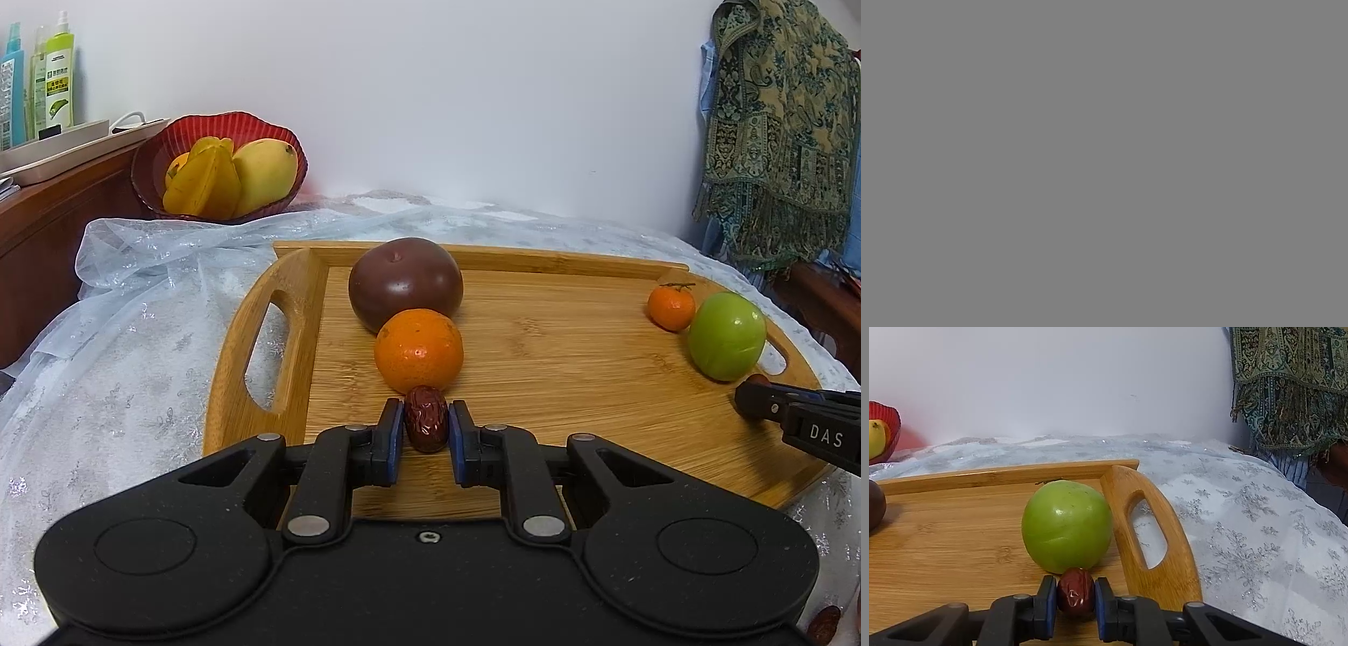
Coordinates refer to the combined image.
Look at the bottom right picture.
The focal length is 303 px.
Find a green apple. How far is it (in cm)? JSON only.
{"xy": [1068, 525], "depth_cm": 17.3}
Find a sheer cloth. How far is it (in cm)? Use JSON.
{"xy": [1262, 535], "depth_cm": 23.7}
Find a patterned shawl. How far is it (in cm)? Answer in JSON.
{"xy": [1310, 344], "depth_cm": 42.3}
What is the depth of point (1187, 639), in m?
0.084
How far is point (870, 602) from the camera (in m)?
0.172
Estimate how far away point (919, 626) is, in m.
0.076
